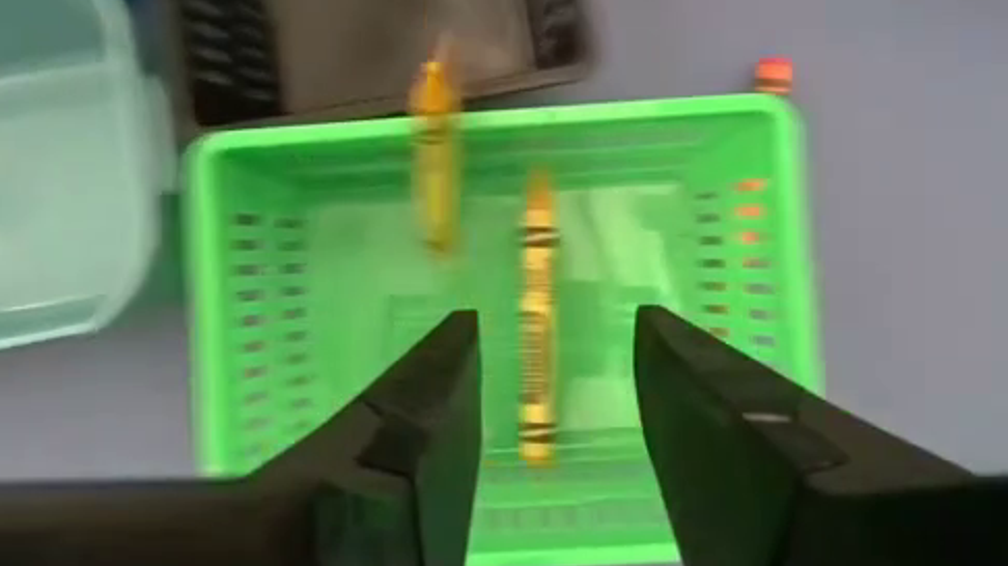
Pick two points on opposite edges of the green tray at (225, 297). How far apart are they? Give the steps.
Real size ≈ 15.3 cm
Edge pixels: (190, 330), (814, 305)
Size in pixels = √((814 − 190)² + (330 − 305)²) = 625 px
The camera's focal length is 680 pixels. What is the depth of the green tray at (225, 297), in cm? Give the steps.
Depth = focal length × real size ÷ size in pixels = 680 × 15.3 ÷ 625 = 16.6 cm
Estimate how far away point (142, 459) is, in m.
0.23
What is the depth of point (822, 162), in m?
0.22
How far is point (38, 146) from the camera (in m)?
0.23
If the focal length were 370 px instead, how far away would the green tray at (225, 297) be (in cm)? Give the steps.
Depth = focal length × real size ÷ size in pixels = 370 × 15.3 ÷ 625 = 9.1 cm
